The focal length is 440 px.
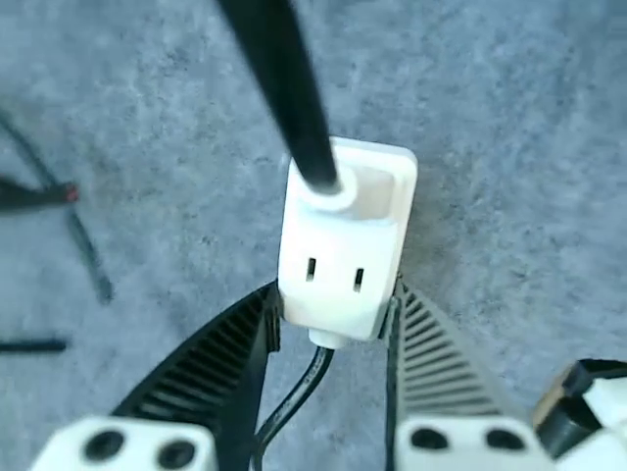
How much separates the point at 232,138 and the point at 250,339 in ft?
0.20

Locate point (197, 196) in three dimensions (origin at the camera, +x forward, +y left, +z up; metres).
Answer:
(0.141, 0.037, 0.013)

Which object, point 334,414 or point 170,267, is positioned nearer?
point 170,267

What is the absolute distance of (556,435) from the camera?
163 millimetres

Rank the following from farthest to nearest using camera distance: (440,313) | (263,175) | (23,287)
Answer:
(23,287), (263,175), (440,313)

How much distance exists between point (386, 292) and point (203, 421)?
0.177 ft

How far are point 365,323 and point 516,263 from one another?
0.195ft

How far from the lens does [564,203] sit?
13.4 cm

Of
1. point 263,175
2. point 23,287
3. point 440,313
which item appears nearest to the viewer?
point 440,313

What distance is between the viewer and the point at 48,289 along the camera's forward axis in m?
0.16

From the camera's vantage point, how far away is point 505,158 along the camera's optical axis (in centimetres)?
13.0

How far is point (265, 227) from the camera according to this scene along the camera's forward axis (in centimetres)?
14.4

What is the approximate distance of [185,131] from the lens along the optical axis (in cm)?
13.3

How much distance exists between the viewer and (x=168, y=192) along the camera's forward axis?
0.14 m

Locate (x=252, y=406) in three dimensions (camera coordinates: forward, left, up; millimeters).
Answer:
(103, 14, -39)

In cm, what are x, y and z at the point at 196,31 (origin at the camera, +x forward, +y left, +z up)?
(12.1, 3.2, 5.6)

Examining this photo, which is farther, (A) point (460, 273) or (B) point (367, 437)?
(B) point (367, 437)

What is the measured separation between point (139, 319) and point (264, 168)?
0.07 metres

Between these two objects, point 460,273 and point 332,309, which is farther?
point 460,273

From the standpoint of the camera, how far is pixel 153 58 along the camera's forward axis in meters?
0.12

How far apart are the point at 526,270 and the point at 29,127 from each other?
0.16 meters

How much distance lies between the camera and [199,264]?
0.495 feet

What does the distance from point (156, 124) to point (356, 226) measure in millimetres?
69
